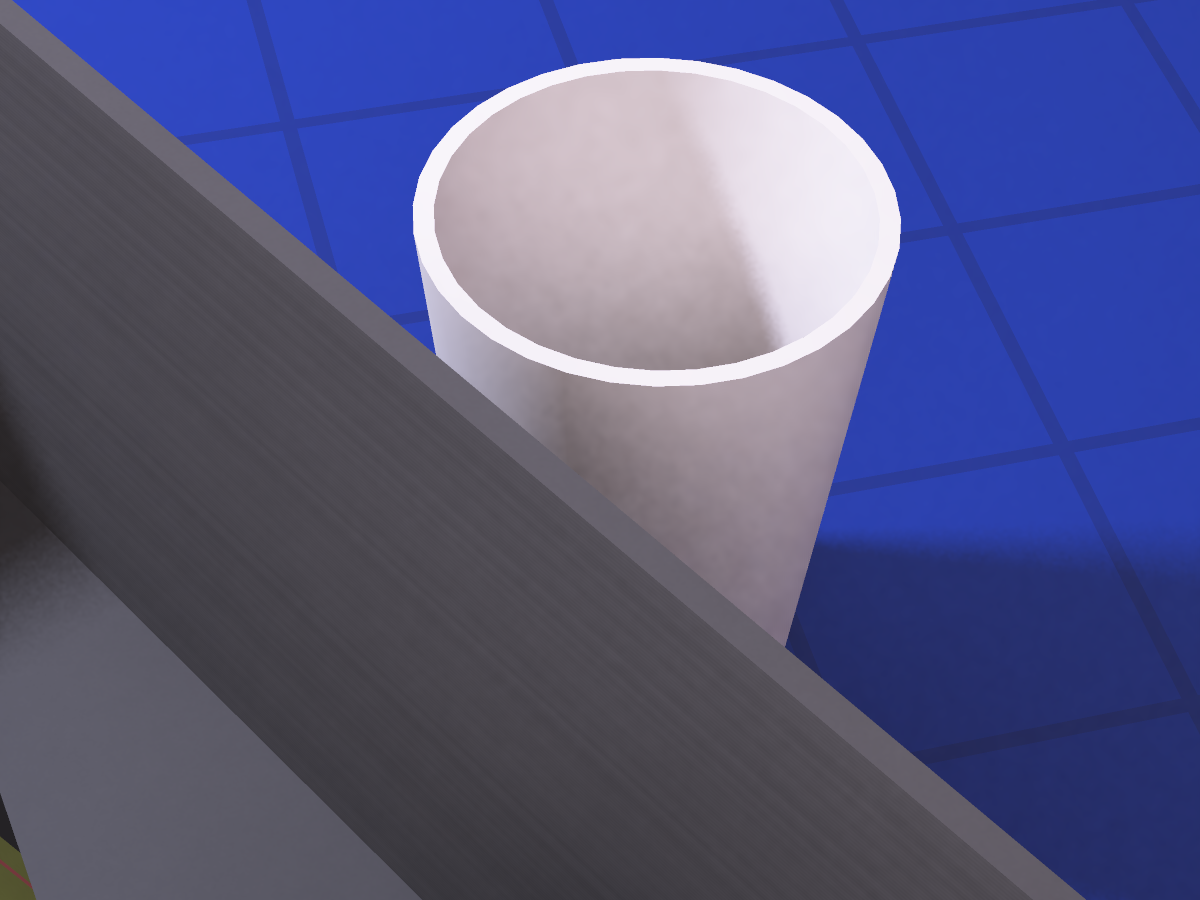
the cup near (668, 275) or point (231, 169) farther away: point (231, 169)
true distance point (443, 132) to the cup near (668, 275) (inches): 4.9
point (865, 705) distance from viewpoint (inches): 18.2
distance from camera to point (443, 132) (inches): 22.1
